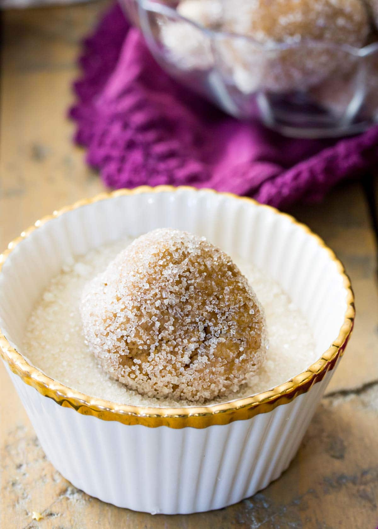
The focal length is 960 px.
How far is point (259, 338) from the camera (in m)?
0.23
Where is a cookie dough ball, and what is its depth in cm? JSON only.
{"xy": [174, 318], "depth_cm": 22.5}
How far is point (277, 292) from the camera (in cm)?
26.7
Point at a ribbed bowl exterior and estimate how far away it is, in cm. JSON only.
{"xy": [170, 453], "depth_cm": 21.6}
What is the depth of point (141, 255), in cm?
23.2
